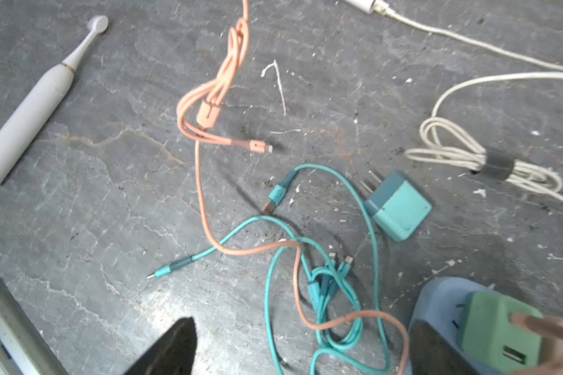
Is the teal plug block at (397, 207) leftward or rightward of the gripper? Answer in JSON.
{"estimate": "right"}
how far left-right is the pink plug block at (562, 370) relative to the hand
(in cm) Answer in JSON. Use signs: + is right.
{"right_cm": 14.6}
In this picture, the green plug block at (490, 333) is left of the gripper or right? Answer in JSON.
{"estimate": "right"}
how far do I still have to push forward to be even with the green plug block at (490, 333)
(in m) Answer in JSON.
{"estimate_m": 0.046}
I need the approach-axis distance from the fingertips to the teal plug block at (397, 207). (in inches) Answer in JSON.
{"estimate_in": 5.4}
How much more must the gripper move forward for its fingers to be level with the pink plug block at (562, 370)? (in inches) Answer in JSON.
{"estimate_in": 1.2}
